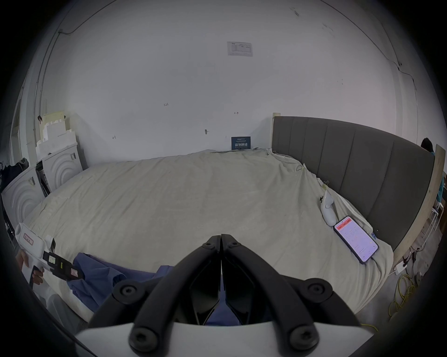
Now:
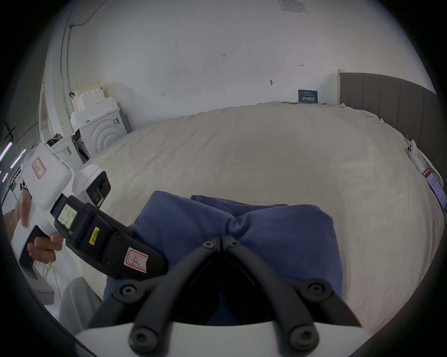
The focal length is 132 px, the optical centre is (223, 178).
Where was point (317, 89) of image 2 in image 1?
[251, 134]
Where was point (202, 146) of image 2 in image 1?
[121, 215]
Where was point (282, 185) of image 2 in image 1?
[147, 255]
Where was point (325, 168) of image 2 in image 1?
[182, 244]
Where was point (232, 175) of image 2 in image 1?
[127, 244]
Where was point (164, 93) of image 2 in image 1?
[115, 136]
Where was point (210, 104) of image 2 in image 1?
[152, 151]
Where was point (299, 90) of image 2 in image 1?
[233, 138]
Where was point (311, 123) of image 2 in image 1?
[209, 189]
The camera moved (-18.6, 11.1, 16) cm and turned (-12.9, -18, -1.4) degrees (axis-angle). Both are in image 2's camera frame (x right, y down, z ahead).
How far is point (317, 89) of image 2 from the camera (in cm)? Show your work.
Same point in image 1: (251, 134)
Lens distortion: too large to triangulate
Estimated depth: about 73.9 cm
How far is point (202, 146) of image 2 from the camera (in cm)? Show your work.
Same point in image 1: (121, 215)
Lens distortion: too large to triangulate
Estimated depth: about 33.5 cm
